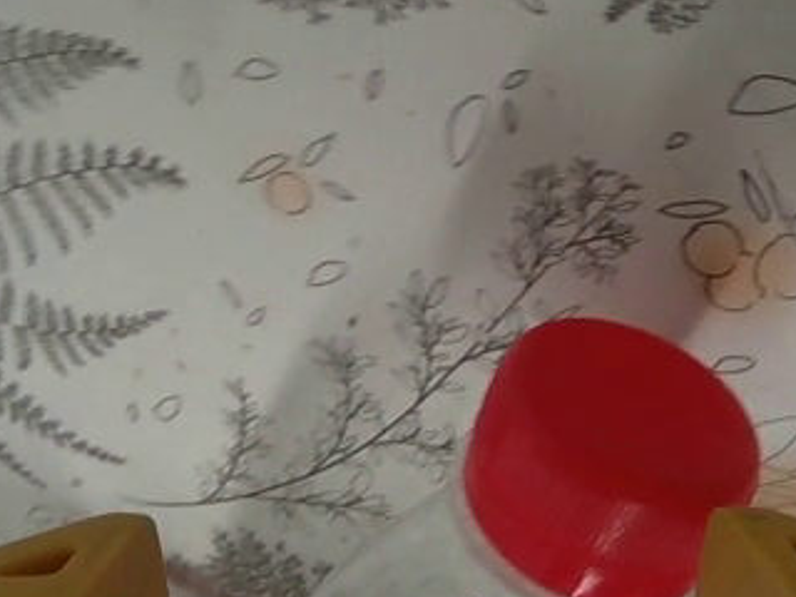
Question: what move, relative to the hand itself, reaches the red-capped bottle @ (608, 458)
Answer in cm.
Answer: 1.8 centimeters to the right; 0.3 centimeters up; 1.2 centimeters forward

